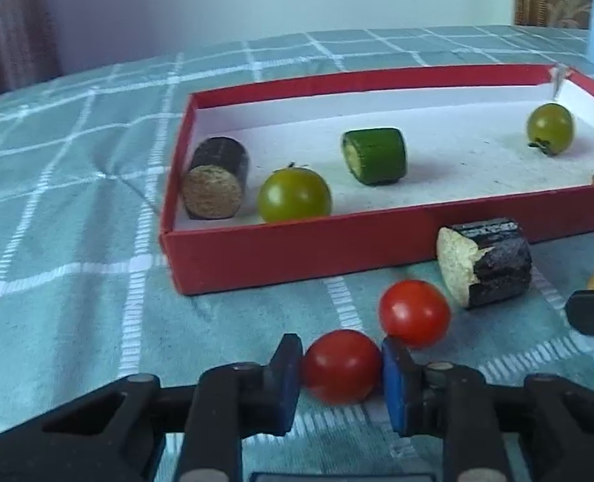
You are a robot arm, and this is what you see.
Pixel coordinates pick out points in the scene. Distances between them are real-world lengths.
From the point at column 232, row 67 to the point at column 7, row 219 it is 30.0 cm.
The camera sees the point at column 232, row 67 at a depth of 48.7 cm.
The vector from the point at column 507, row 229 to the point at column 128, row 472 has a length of 16.1 cm.
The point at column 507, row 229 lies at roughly 17.4 cm from the camera.
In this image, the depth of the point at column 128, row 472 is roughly 6.2 cm.
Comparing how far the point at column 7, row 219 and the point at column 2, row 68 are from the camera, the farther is the point at column 2, row 68.
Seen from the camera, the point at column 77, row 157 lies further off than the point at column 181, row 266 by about 14.5 cm.
